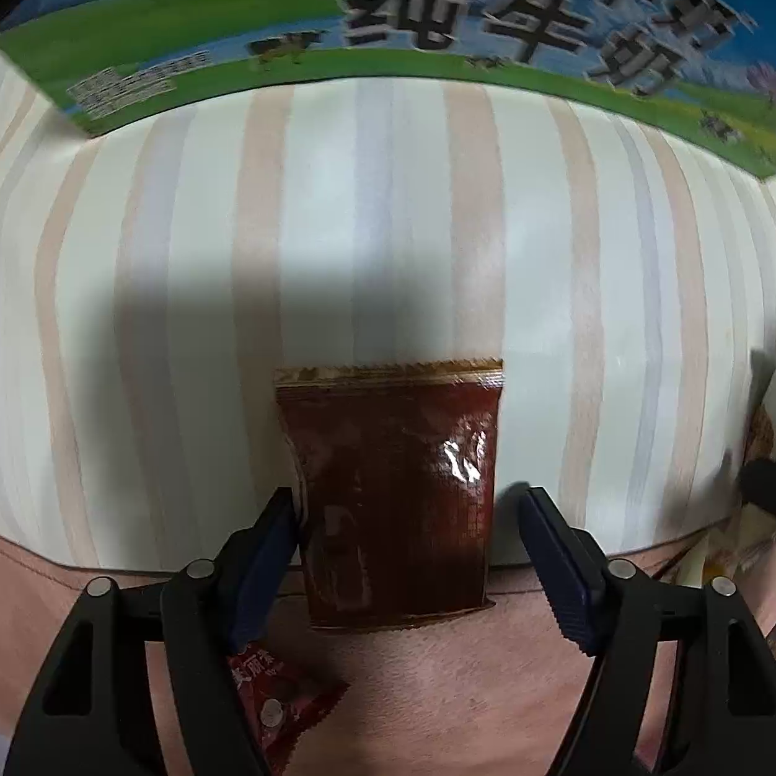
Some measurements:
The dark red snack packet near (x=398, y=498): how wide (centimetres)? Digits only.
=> 5.2
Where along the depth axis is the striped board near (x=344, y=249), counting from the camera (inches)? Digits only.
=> 3.8
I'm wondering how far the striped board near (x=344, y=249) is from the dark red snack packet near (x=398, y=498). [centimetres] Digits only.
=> 6.7
